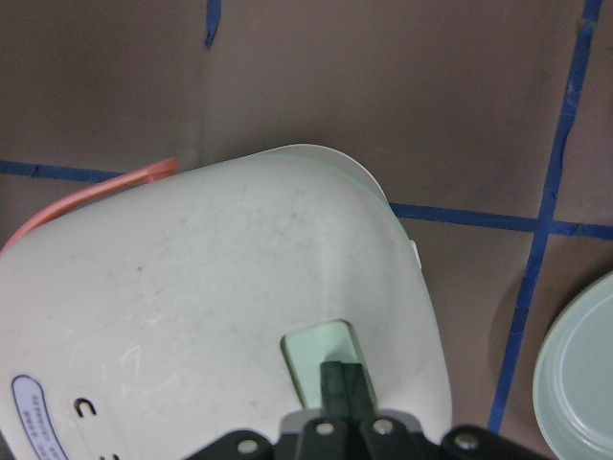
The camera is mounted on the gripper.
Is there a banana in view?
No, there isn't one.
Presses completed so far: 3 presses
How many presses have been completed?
3 presses
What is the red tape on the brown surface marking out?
The tape is blue, not red.
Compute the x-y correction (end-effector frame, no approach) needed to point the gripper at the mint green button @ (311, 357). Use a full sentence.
Relative to where the gripper currently aims, the mint green button @ (311, 357) lies 1.1 cm to the left and 1.5 cm up.
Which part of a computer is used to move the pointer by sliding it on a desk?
The mouse
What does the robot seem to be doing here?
It seems to be pressing or reaching for something on top of a white appliance.
